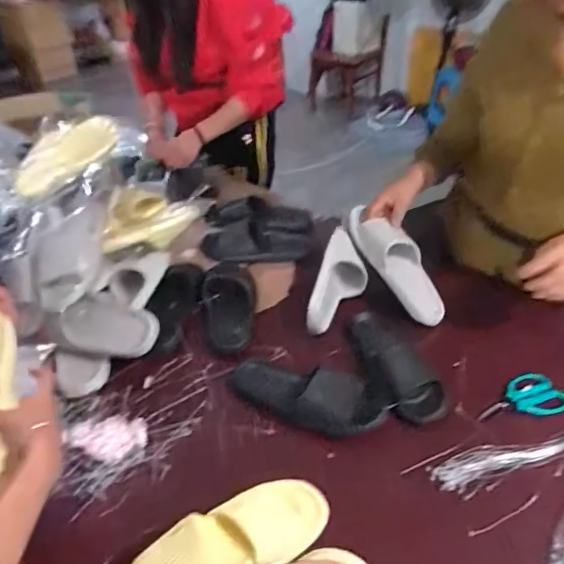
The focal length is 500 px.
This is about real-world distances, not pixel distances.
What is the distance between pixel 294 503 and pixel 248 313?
0.42 meters

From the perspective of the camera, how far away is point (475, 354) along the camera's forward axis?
103.6cm

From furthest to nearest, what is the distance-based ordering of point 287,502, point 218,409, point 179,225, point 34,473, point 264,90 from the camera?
point 264,90 > point 179,225 > point 218,409 > point 287,502 > point 34,473

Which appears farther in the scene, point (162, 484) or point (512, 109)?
point (512, 109)

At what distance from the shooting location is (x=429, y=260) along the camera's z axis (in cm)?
115.9

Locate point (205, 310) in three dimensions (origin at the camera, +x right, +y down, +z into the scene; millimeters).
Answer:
(-157, 59, 1010)

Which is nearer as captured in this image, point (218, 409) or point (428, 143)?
point (218, 409)

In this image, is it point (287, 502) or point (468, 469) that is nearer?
point (287, 502)

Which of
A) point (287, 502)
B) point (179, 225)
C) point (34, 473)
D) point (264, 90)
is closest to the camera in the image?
point (34, 473)

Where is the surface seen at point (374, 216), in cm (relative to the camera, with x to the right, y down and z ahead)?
(19.5, -13.8, 104.1)

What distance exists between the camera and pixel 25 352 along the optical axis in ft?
3.32

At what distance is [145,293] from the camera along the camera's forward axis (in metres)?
1.01

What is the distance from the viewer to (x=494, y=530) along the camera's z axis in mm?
659

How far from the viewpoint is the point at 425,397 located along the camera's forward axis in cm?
80.6

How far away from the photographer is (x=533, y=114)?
857 millimetres

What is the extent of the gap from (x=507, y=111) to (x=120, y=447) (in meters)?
0.86

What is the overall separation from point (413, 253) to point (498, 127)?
0.27 m

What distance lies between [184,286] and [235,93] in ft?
2.21

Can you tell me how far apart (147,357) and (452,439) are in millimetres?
546

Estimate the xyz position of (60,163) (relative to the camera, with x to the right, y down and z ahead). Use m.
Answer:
(-0.457, -0.245, 1.026)

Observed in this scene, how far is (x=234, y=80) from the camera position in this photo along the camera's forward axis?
140.5cm

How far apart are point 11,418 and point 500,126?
88.3cm

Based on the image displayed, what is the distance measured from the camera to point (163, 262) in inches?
41.72
